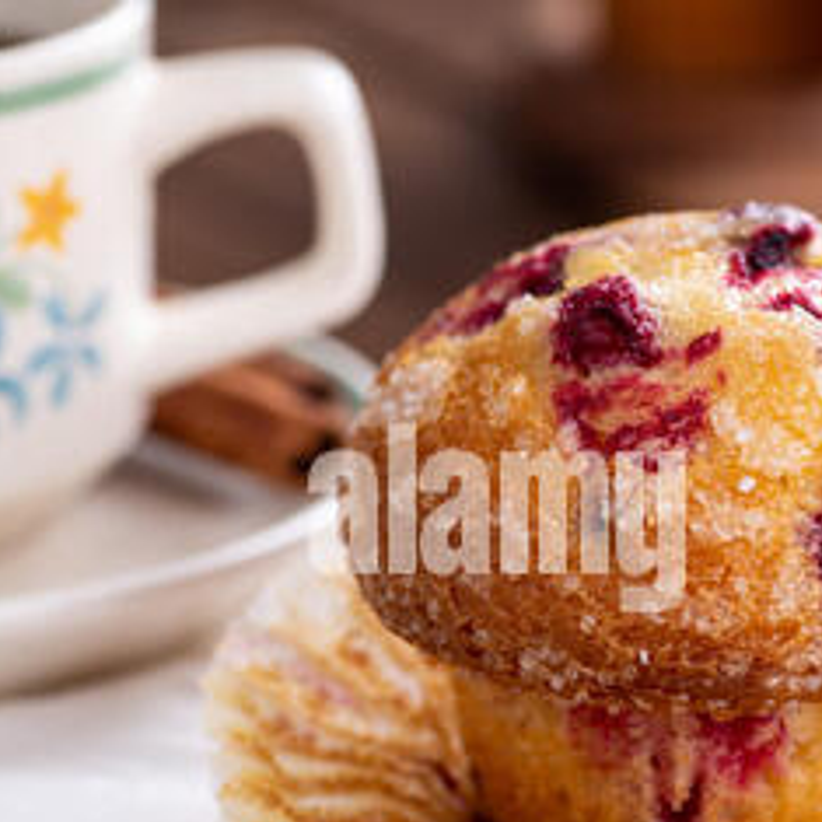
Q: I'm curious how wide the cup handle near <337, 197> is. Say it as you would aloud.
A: Thirty-two millimetres.
